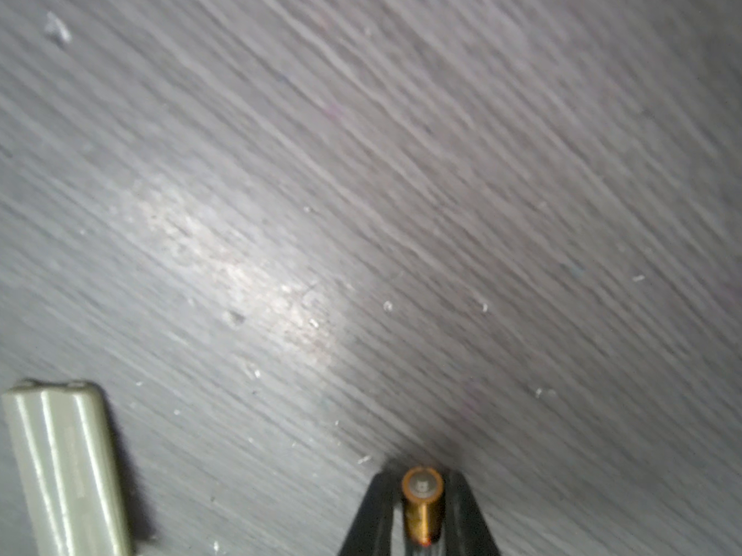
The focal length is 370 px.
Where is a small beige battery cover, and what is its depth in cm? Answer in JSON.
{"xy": [56, 415], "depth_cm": 9.3}
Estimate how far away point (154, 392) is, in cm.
9.2
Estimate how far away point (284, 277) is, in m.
0.080
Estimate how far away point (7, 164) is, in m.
0.075
